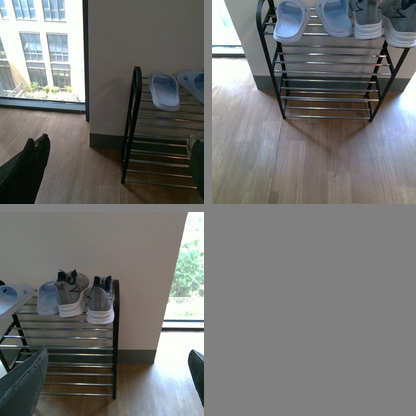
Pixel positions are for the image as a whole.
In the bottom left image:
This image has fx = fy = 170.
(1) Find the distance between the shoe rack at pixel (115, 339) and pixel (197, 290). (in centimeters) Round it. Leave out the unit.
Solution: 84
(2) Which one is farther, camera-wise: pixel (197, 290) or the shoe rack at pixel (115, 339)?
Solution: pixel (197, 290)
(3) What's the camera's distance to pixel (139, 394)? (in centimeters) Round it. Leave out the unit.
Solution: 84
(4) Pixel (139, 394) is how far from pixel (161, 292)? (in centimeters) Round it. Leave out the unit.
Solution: 53
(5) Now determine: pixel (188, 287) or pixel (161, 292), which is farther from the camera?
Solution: pixel (188, 287)
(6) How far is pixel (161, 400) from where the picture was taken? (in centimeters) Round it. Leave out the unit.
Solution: 82
